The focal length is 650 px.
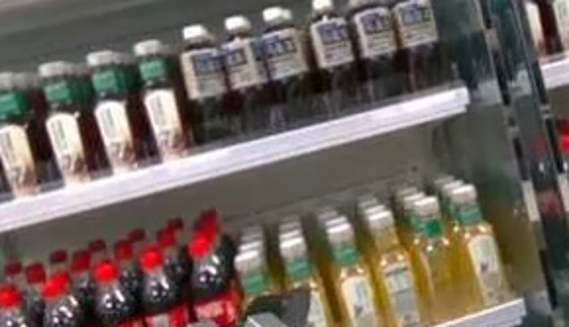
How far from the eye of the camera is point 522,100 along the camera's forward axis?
90.5 cm

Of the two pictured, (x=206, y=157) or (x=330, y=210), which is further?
(x=330, y=210)

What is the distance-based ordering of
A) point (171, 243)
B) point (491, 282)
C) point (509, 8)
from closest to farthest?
point (509, 8)
point (491, 282)
point (171, 243)

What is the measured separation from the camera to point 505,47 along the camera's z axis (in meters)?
0.916

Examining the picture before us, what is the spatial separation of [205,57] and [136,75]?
0.115 m

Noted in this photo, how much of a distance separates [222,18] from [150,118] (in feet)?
1.108

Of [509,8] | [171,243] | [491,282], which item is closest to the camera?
[509,8]

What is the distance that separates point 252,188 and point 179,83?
1.060ft

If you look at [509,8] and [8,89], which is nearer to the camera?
[509,8]

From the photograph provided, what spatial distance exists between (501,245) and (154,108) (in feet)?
1.955

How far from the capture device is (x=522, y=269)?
0.967m

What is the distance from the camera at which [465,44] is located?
0.969 meters

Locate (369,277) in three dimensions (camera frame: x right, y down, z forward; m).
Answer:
(0.139, 0.182, 1.035)

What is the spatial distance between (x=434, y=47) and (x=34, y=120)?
25.20 inches

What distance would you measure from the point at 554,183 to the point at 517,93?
144 millimetres

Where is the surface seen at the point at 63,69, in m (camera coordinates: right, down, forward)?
(-0.328, -0.144, 1.055)

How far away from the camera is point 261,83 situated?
104.4 centimetres

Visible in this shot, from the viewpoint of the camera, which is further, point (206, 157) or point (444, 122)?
point (444, 122)

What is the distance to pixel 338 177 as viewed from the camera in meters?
1.312

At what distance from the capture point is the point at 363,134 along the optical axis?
101.5 centimetres

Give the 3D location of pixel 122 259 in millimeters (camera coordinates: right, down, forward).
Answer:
(-246, 149, 1081)

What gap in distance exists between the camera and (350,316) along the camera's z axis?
1.023m

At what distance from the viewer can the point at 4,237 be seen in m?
1.348
